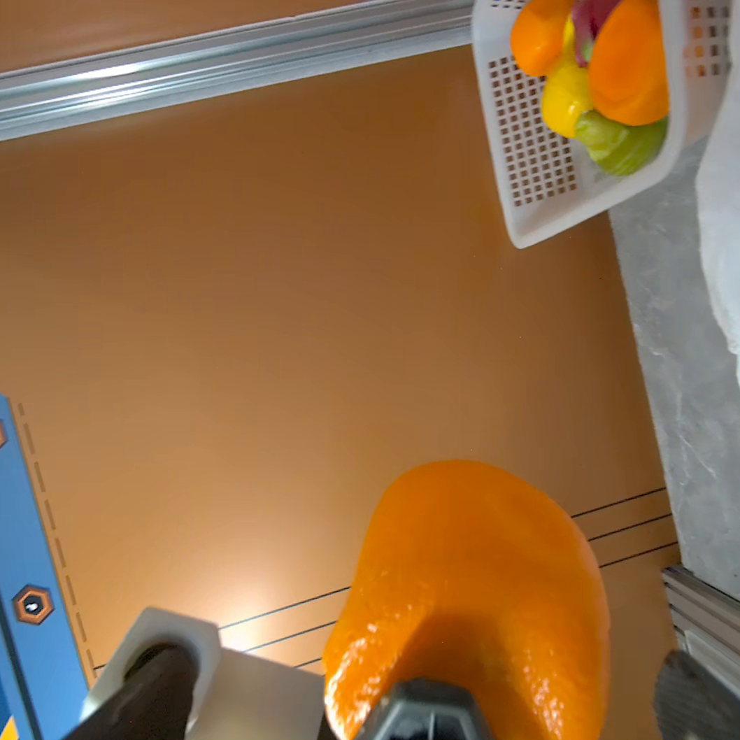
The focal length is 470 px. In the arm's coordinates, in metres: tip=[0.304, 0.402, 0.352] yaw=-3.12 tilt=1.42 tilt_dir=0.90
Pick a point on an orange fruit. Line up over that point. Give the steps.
Orange fruit: at (475, 607)
Going straight down, the gripper lands at: (448, 666)
Error right in the picture ≈ -0.009 m, ignoring height (the point only appears right of the landing spot because of the viewpoint)
Error up in the picture ≈ 0.002 m
Picture right, in the arm's axes = (cos(yaw), sin(yaw)) = (cos(-3.12), sin(-3.12)) = (-1.000, -0.022)
Picture up, in the arm's axes = (-sin(yaw), cos(yaw)) = (0.022, -1.000)
Move = error right × picture right + error up × picture up = -0.009 × (-1.000, -0.022) + 0.002 × (0.022, -1.000) = (0.009, -0.002) m
Goal = tip + move = (0.304, 0.402) + (0.009, -0.002) = (0.313, 0.400) m
Distance to move = √(0.009² + (-0.002)²) = 0.009 m
Lined up to begin with (within 0.02 m)? 0.009 < 0.02, so yes
